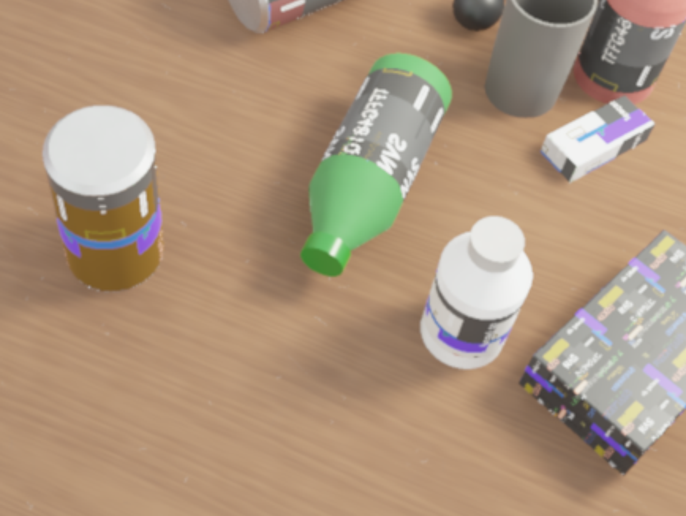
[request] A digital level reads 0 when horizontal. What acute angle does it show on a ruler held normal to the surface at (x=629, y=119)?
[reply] around 90 deg
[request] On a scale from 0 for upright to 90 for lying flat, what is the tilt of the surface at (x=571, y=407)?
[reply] around 0 deg
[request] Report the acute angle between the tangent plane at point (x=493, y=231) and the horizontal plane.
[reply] around 0 deg
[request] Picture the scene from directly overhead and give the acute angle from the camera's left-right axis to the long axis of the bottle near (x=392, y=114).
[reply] around 68 deg
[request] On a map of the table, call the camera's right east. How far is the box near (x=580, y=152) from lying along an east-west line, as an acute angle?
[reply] around 34 deg
